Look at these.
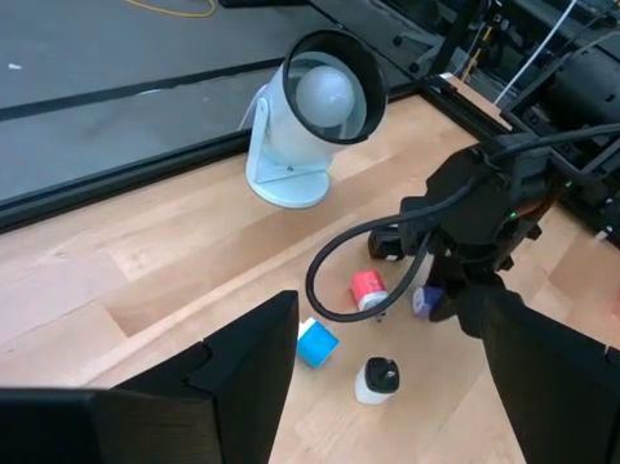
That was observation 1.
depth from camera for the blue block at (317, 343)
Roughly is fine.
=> approx. 36 centimeters
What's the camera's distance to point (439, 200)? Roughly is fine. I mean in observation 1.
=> approx. 31 centimeters
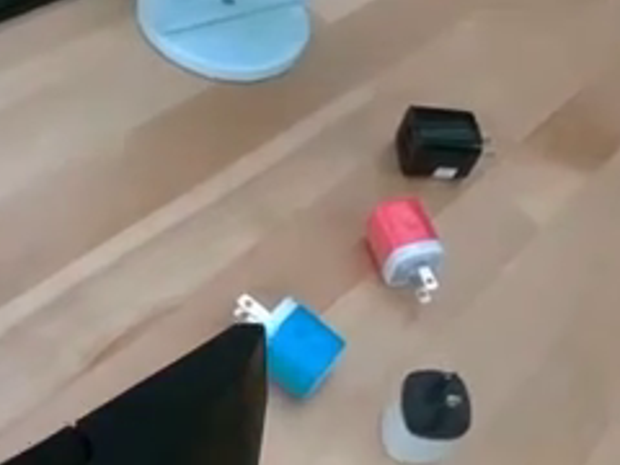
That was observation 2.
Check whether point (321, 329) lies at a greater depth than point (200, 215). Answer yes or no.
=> no
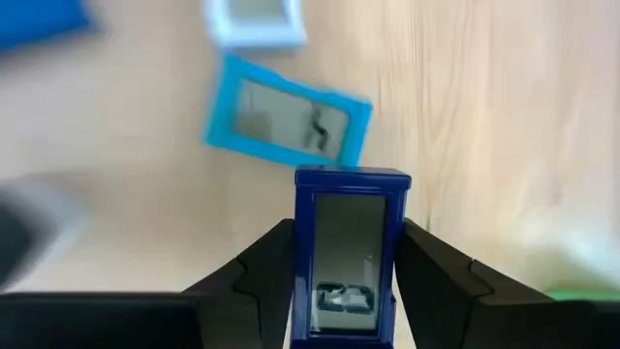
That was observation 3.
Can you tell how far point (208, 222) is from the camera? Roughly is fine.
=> approx. 14 centimeters
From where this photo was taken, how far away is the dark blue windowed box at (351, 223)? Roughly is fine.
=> approx. 9 centimeters
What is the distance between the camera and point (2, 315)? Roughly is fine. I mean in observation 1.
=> approx. 34 centimeters
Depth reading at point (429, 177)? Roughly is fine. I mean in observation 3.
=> approx. 17 centimeters
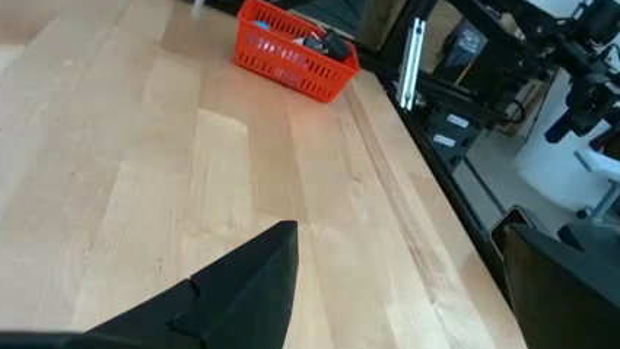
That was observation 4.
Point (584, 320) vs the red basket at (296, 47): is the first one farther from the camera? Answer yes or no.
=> no
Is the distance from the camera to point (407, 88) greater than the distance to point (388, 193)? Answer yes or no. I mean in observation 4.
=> yes
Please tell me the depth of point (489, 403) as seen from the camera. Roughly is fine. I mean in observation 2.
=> approx. 41 centimeters
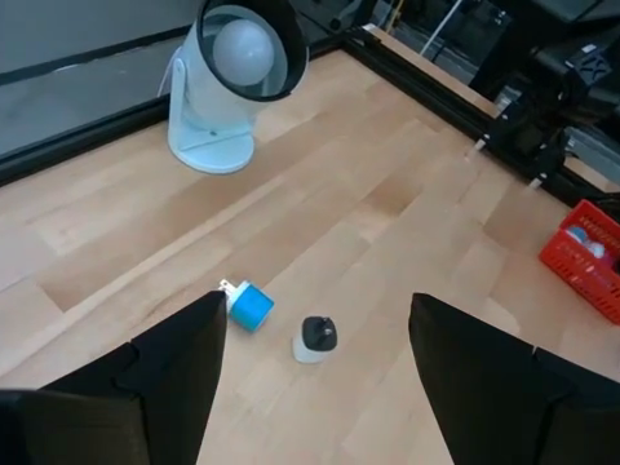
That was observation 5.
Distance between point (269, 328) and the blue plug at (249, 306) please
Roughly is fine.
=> approx. 4 centimeters
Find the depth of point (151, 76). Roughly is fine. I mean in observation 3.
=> approx. 13 centimeters
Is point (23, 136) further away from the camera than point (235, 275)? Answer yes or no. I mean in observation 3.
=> yes
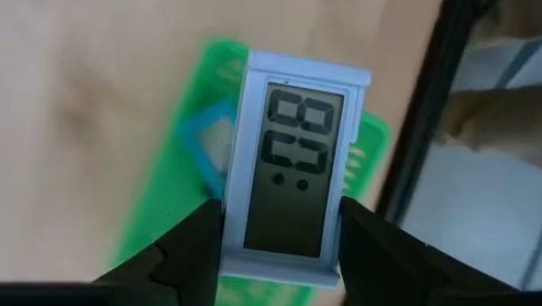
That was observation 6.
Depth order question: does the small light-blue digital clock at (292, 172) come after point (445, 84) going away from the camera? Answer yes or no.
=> no
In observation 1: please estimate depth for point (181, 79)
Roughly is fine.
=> approx. 213 centimeters
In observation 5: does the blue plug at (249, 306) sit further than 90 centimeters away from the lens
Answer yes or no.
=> no
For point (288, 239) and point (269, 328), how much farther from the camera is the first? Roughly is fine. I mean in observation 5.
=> approx. 8 centimeters
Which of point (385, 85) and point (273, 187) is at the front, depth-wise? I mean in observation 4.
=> point (273, 187)
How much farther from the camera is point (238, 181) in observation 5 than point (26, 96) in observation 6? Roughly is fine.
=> 30 centimeters
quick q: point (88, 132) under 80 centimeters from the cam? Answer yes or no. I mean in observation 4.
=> yes
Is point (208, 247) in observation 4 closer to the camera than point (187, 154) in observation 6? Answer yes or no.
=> no
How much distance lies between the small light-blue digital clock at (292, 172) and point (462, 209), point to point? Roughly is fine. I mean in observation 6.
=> approx. 109 centimeters
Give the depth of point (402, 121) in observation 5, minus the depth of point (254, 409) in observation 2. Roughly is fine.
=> 61 centimeters
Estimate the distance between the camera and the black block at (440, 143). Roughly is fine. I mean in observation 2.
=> approx. 46 centimeters
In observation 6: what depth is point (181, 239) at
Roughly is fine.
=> approx. 7 centimeters
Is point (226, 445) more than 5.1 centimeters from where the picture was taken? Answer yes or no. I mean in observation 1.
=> yes
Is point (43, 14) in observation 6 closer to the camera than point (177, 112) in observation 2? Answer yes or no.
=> yes
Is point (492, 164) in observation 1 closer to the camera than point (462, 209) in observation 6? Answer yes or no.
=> yes
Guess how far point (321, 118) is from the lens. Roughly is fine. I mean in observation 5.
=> approx. 63 centimeters
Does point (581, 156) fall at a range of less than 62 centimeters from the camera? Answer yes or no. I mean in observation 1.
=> yes
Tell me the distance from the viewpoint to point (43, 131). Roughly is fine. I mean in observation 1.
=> approx. 166 centimeters
